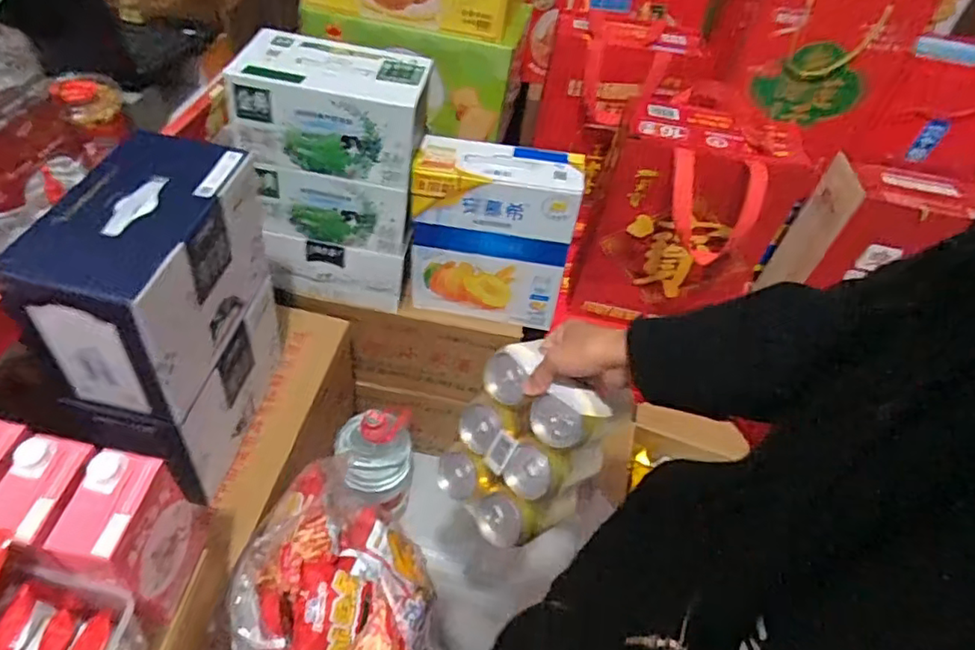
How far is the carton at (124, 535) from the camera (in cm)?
57.8
